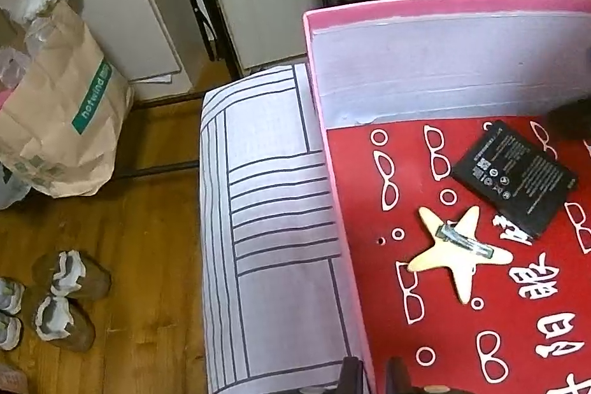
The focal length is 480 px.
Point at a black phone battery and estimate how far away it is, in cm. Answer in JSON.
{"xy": [517, 179], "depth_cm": 25.7}
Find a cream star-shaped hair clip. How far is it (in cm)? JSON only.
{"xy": [458, 254], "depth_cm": 24.8}
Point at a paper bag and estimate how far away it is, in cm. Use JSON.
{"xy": [58, 120], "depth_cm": 71.4}
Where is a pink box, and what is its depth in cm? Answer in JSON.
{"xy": [466, 4], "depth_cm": 21.1}
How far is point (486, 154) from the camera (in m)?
0.262
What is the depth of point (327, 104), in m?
0.256
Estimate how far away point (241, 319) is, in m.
0.266
